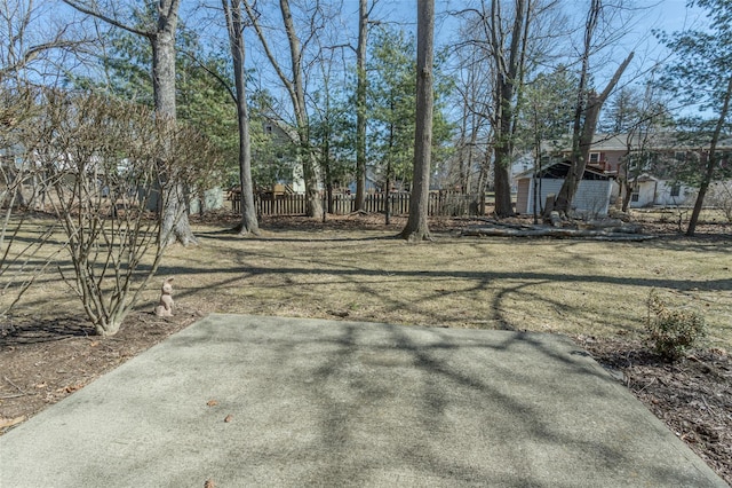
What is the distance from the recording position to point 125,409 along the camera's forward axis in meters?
2.22

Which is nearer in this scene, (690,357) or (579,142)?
(690,357)

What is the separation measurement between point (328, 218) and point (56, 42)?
10297mm

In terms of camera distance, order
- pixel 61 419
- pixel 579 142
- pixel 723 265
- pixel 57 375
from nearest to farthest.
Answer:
pixel 61 419
pixel 57 375
pixel 723 265
pixel 579 142

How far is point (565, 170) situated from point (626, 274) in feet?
59.7

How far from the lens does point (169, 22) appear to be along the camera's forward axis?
23.7 feet

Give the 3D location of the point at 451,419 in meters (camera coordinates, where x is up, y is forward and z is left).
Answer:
(-1.01, 2.19, -0.49)

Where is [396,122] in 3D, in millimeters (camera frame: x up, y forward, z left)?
(4296, 13352, -1069)

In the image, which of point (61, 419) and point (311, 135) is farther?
point (311, 135)

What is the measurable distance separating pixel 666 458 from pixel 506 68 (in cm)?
1876

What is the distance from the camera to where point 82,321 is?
11.8 feet

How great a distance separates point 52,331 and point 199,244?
537cm

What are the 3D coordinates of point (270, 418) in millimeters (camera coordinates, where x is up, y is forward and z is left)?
(-996, 2162, 545)

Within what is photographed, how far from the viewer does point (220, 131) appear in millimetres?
15828

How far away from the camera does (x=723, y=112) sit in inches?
433

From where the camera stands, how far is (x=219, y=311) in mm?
4184

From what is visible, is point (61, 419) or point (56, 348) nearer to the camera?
point (61, 419)

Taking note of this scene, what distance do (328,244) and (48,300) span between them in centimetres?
588

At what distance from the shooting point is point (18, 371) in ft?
8.49

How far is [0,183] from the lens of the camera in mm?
2604

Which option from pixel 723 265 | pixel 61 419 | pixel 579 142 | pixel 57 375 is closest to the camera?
pixel 61 419

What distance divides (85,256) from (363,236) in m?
8.46

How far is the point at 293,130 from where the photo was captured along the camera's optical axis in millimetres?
15742
